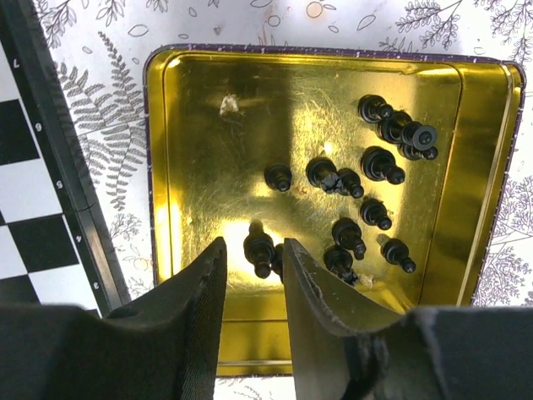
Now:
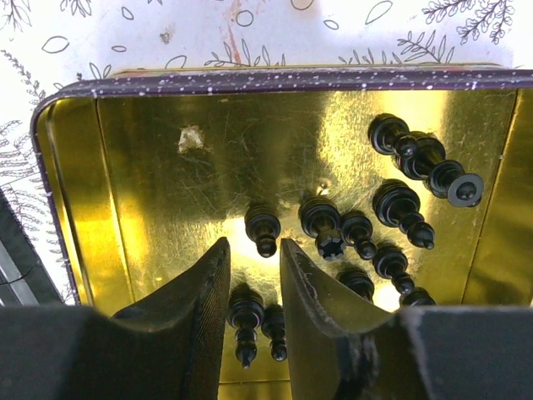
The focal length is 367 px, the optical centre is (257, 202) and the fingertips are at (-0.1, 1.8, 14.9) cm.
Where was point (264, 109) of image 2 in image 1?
[285, 85]
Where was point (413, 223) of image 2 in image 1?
[389, 168]
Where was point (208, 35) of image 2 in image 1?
[247, 31]
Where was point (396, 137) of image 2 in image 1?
[378, 106]
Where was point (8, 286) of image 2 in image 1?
[76, 214]
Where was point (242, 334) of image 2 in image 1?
[259, 260]
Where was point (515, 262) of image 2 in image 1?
[461, 224]
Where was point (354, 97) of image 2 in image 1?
[348, 80]
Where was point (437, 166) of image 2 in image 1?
[406, 125]
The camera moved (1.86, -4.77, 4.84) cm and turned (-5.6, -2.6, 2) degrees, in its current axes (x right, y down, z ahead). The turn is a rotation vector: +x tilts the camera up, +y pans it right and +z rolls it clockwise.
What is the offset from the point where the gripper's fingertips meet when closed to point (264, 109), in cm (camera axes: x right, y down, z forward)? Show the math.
Same point in image 1: (285, 85)
Lens distortion: small
Corrected for the turn = (285, 85) rotated by (5.6, 2.6, -2) degrees = (298, 42)
Disparity in y = 42 − 109 = -67 px
Pixels from centre = 42 − 202 = -160 px
Depth = (focal length × move down − pixels from centre × move ahead) ÷ disparity = (367 × (-4.77) − (-160) × 4.84) ÷ (-67) = (-1750.59 − (-774.4)) ÷ (-67) = -976.19 ÷ (-67) = 14.6 cm
Right of the camera = (x − centre x) × depth ÷ focal length = (264 − 257) × 14.6 ÷ 367 = 0.3 cm
Down from the camera = (y − centre y) × depth ÷ focal length = (109 − 202) × 14.6 ÷ 367 = -3.7 cm
Offset = (right, down, depth) − fingertips = (0.3, -3.7, 14.6) − (-0.1, 1.8, 14.9) = (0.4, -5.5, -0.3) cm
Between the fingers? no
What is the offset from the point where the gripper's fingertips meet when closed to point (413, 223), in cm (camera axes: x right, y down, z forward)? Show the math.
Same point in image 1: (389, 168)
Lens distortion: small
Corrected for the turn = (389, 168) rotated by (5.6, 2.6, -2) degrees = (408, 125)
Disparity in y = 125 − 223 = -98 px
Pixels from centre = 125 − 202 = -77 px
Depth = (focal length × move down − pixels from centre × move ahead) ÷ disparity = (367 × (-4.77) − (-77) × 4.84) ÷ (-98) = (-1750.59 − (-372.68)) ÷ (-98) = -1377.91 ÷ (-98) = 14.1 cm
Right of the camera = (x − centre x) × depth ÷ focal length = (413 − 257) × 14.1 ÷ 367 = 6.0 cm
Down from the camera = (y − centre y) × depth ÷ focal length = (223 − 202) × 14.1 ÷ 367 = 0.8 cm
Offset = (right, down, depth) − fingertips = (6.0, 0.8, 14.1) − (-0.1, 1.8, 14.9) = (6.1, -1.0, -0.8) cm
Between the fingers? no
